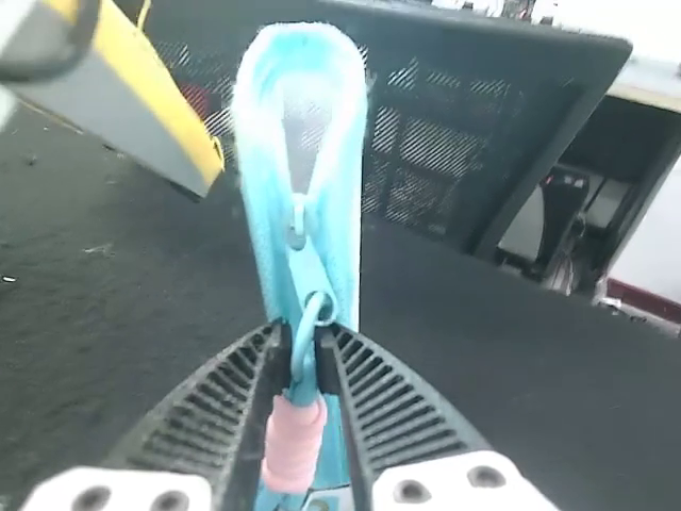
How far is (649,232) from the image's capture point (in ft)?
4.028

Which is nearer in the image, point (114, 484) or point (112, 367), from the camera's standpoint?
point (114, 484)

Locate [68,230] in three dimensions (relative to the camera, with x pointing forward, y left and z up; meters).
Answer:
(0.399, 0.220, 0.017)

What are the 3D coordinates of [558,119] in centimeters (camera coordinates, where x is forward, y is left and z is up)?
(38.9, -17.9, 10.5)

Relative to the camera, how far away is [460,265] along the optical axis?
40.9cm

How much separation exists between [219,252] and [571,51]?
306mm

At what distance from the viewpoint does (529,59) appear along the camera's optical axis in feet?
1.211

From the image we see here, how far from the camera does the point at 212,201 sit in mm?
450

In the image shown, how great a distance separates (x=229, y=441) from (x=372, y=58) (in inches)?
16.15

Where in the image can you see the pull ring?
(316, 309)

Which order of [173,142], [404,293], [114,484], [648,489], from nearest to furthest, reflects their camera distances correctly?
1. [114,484]
2. [173,142]
3. [648,489]
4. [404,293]

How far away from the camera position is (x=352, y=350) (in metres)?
0.120

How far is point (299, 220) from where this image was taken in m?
0.135

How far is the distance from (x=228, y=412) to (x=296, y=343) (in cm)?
3.8

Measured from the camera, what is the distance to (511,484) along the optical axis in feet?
0.245

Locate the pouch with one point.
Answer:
(341, 213)

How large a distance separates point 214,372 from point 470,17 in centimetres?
36.8

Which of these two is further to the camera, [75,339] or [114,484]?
[75,339]

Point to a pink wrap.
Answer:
(293,437)

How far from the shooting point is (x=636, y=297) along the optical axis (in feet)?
4.196
